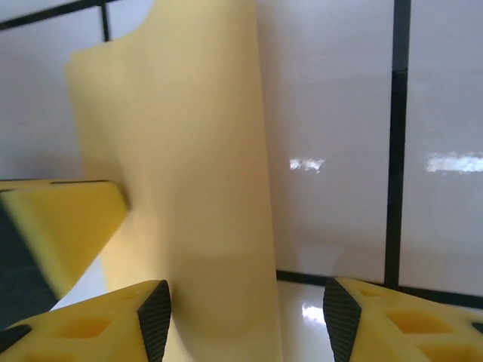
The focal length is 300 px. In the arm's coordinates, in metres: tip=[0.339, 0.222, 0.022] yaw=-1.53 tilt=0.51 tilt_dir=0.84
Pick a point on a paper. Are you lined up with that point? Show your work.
Paper: at (189, 188)
Spot straight below the gripper: (256, 283)
Error right in the image ≈ -0.024 m
Error up in the image ≈ 0.032 m
Image right, in the arm's axes = (cos(yaw), sin(yaw)) = (cos(-1.53), sin(-1.53)) = (0.041, -0.999)
Image up, in the arm's axes = (-sin(yaw), cos(yaw)) = (0.999, 0.041)
Move = error right * image right + error up * image up = -0.024 * (0.041, -0.999) + 0.032 * (0.999, 0.041) = (0.031, 0.025) m
New position = tip + move = (0.339, 0.222) + (0.031, 0.025) = (0.370, 0.247) m
Length of the move = sqrt(0.031^2 + 0.025^2) = 0.040 m
Lined up (within 0.02 m)? 0.040 >= 0.02, so no
